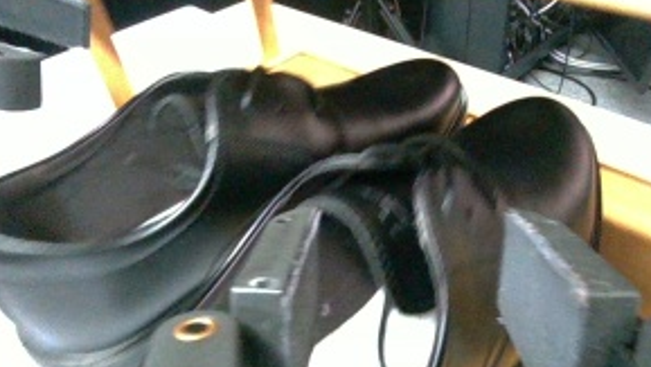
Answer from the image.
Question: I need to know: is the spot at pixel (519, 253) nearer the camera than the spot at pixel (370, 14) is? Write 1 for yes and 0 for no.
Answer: 1

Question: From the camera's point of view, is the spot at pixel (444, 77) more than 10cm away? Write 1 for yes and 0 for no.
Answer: 1

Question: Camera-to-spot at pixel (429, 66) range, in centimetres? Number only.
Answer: 30.0

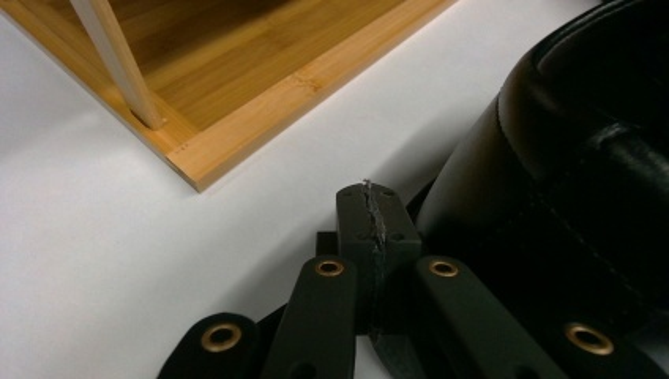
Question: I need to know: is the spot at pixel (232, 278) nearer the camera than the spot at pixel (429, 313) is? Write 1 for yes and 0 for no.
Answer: 0

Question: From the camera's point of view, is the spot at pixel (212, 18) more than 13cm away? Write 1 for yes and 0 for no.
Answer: 1

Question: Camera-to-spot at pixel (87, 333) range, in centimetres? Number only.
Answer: 12.3

